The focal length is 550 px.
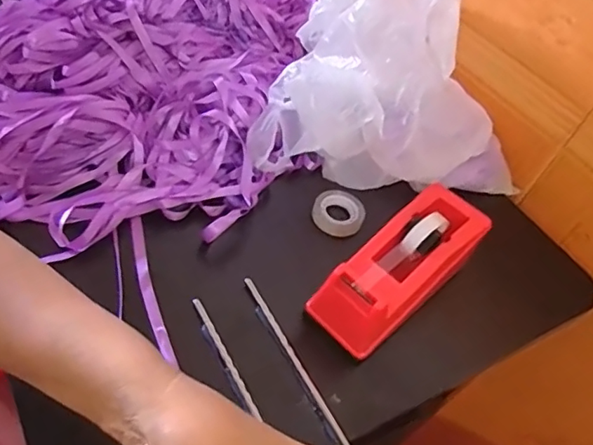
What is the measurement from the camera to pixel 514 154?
61.0cm

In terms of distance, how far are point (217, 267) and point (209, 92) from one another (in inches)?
7.06

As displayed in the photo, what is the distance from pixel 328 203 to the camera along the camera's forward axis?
54.3 centimetres

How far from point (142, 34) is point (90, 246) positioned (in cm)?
24.0

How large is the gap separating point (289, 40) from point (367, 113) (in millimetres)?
265

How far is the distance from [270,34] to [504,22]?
0.245 metres

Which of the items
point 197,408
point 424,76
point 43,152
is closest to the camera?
point 197,408

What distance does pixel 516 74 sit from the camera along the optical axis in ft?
1.918

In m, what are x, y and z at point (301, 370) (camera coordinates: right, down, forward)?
(0.002, 0.115, 0.439)

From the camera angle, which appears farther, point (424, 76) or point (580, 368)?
point (580, 368)

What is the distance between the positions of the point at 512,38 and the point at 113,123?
0.393 metres

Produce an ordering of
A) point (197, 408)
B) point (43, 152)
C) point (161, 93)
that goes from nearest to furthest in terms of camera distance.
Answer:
point (197, 408)
point (43, 152)
point (161, 93)

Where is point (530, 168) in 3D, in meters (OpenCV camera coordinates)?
(0.230, -0.055, 0.601)

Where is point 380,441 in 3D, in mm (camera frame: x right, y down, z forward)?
(95, 261, 694)

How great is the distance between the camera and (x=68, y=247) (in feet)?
1.493

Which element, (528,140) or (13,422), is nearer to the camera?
(528,140)

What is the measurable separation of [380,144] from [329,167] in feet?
0.398

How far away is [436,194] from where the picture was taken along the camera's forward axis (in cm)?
49.0

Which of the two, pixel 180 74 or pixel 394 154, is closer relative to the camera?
pixel 394 154

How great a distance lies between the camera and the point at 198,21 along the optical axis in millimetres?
613

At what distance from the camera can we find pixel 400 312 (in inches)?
17.33

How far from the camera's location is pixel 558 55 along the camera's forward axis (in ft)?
1.761

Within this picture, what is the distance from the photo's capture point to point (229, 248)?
20.82 inches
